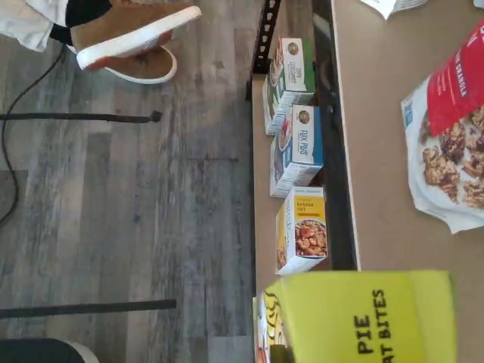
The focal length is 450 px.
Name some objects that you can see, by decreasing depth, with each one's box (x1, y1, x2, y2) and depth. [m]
- brown shoe: [106, 46, 177, 84], 1.168 m
- brown shoe: [71, 2, 201, 70], 1.053 m
- green and white cereal box: [263, 38, 315, 135], 0.911 m
- blue and white cereal box: [270, 105, 324, 198], 0.867 m
- yellow and white cereal box: [276, 187, 327, 275], 0.815 m
- red and white granola bag: [402, 20, 484, 233], 0.319 m

